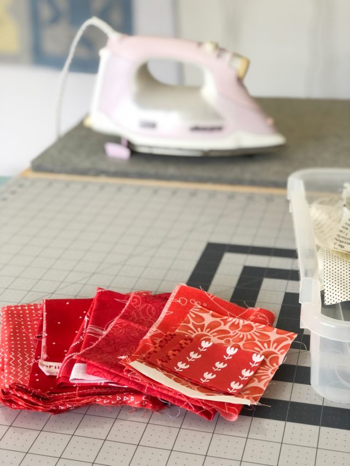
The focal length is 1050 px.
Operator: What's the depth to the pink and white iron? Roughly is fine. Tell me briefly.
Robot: 1.5m, roughly.
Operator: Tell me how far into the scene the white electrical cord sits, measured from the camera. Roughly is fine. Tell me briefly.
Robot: Roughly 1.6m from the viewpoint.
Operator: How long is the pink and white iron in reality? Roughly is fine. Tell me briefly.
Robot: Around 0.3m long.
